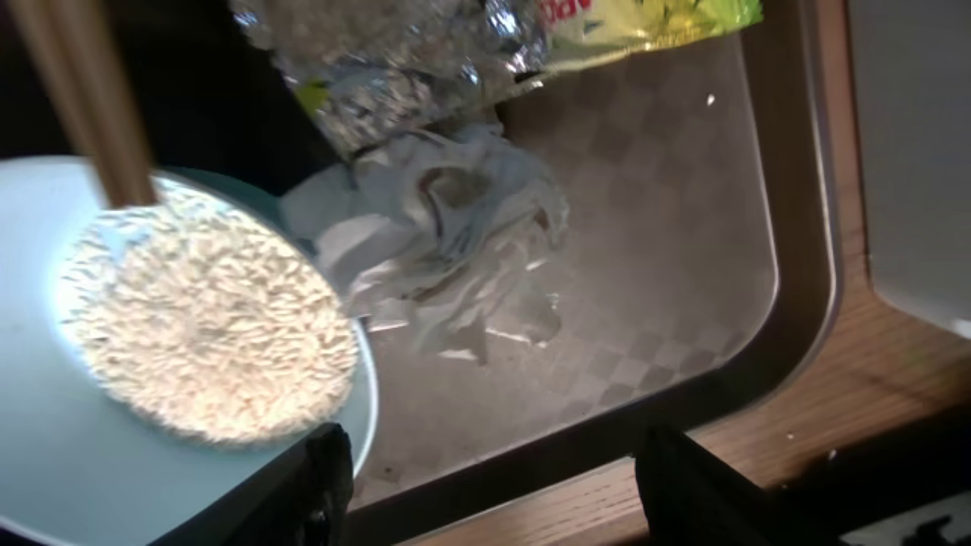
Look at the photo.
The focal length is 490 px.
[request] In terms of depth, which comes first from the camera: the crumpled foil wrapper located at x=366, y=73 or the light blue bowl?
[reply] The crumpled foil wrapper.
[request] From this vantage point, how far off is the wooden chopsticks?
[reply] ~80 mm.
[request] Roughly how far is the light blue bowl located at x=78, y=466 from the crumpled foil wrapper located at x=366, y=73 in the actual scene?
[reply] ~149 mm.
